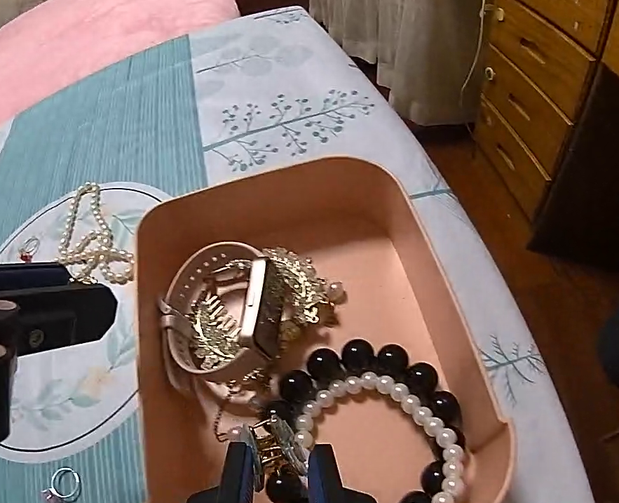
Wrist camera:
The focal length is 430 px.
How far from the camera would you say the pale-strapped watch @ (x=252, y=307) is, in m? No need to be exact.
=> approximately 0.18 m
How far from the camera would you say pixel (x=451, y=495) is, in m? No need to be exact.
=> approximately 0.13 m
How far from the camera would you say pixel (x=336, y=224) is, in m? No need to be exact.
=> approximately 0.24 m
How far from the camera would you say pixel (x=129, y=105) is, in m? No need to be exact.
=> approximately 0.37 m
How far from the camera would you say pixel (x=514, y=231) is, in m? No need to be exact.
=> approximately 1.04 m
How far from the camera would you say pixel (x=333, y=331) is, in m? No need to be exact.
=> approximately 0.21 m
